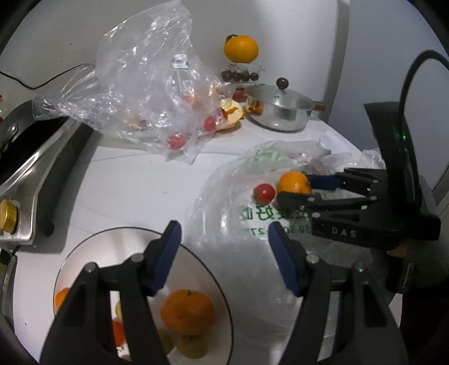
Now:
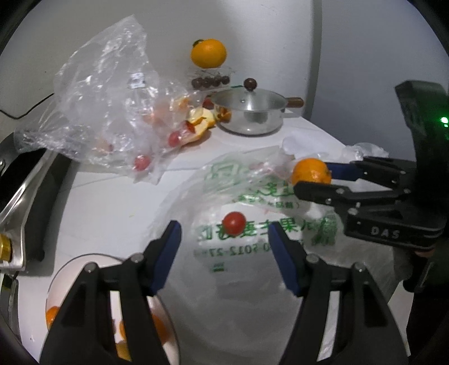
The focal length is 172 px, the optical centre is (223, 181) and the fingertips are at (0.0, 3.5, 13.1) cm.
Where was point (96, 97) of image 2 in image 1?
[139, 69]
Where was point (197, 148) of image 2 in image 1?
[230, 135]
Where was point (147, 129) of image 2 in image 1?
[188, 108]
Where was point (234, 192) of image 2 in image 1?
[271, 178]
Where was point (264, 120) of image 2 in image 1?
[292, 118]
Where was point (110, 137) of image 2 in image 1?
[146, 111]
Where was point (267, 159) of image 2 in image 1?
[306, 150]
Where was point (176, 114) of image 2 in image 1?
[214, 100]
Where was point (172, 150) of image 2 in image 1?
[207, 134]
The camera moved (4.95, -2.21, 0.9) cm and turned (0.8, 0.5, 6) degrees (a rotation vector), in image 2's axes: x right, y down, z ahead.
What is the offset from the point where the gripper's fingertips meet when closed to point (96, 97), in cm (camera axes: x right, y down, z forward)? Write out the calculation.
Match in image 1: (139, 69)
Lens distortion: too large to triangulate
Depth by eye ≈ 18.1 cm
Right of the camera ≈ -18.9 cm
Down from the camera ≈ -12.5 cm
From the fingertips = (right, down, depth) − fingertips = (-18.9, -12.5, 18.1) − (0.0, 3.5, 13.1) = (-18.9, -16.0, 5.0) cm
Between the fingers? no
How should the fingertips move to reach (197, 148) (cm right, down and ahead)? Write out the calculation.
Match in image 1: (230, 135)
Lens distortion: small
Without the rotation = (230, 135) rotated by (-0.8, -0.5, -6) degrees = (224, 137)
Disparity in x = 224 − 197 = 27 px
Pixels from centre = 224 − 223 = 1 px
Depth = (focal length × move right − pixels from centre × move ahead) ÷ disparity = (172 × 4.95 − 1 × 0.9) ÷ 27 = (851.4 − 0.9) ÷ 27 = 850.5 ÷ 27 = 31.5 cm
Right of the camera = (x − centre x) × depth ÷ focal length = (197 − 223) × 31.5 ÷ 172 = -4.8 cm
Down from the camera = (y − centre y) × depth ÷ focal length = (148 − 181) × 31.5 ÷ 172 = -6.0 cm
From the fingertips = (right, down, depth) − fingertips = (-4.8, -6.0, 31.5) − (0.0, 3.5, 13.1) = (-4.8, -9.5, 18.4) cm
Between the fingers? no
